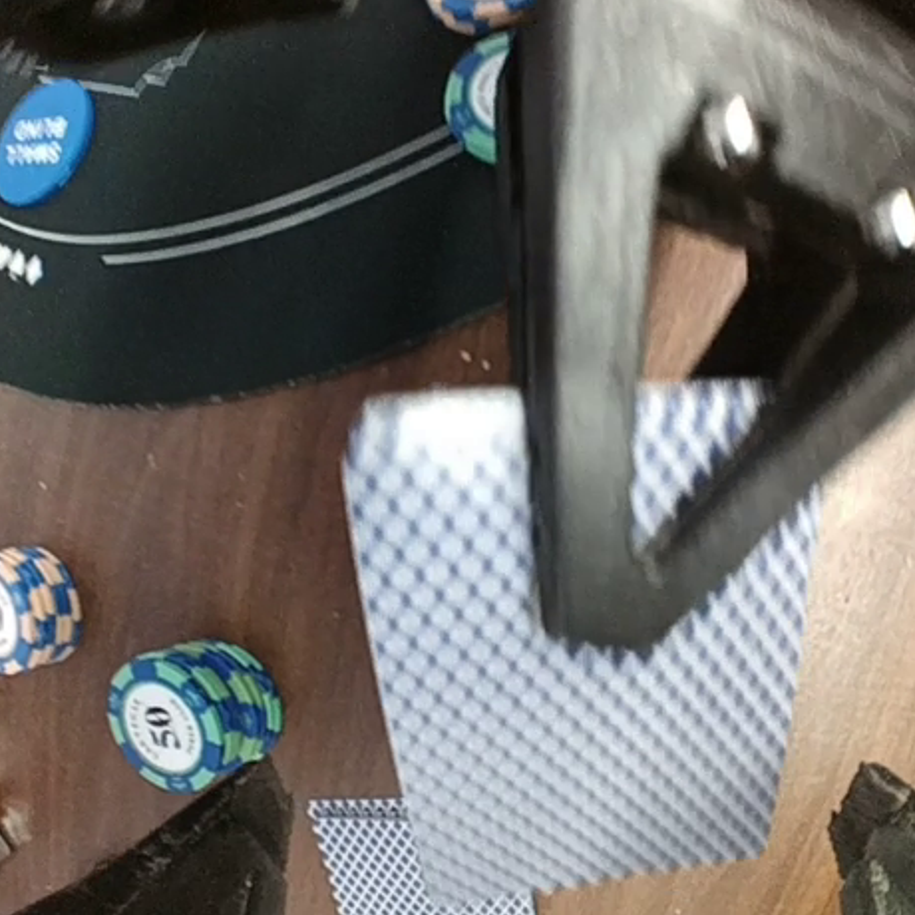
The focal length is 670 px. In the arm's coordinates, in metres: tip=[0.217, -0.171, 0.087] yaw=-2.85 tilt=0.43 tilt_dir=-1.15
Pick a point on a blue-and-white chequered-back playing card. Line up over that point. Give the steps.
Blue-and-white chequered-back playing card: pixel (561, 764)
Where the gripper would land: (563, 808)
Gap right in the picture ≈ 0.000 m
Gap up in the picture ≈ 0.008 m
Picture right, in the arm's axes = (cos(yaw), sin(yaw)) = (cos(-2.85), sin(-2.85)) = (-0.958, -0.287)
Picture up, in the arm's axes = (-sin(yaw), cos(yaw)) = (0.287, -0.958)
Move = gap right · picture right + gap up · picture up = 0.000 · (-0.958, -0.287) + 0.008 · (0.287, -0.958) = (0.002, -0.008) m
New position = tip + move = (0.217, -0.171) + (0.002, -0.008) = (0.219, -0.179) m
Distance to move = √(0.002² + (-0.008)²) = 0.008 m
Lined up before the move (within 0.02 m)? 0.008 < 0.02, so yes
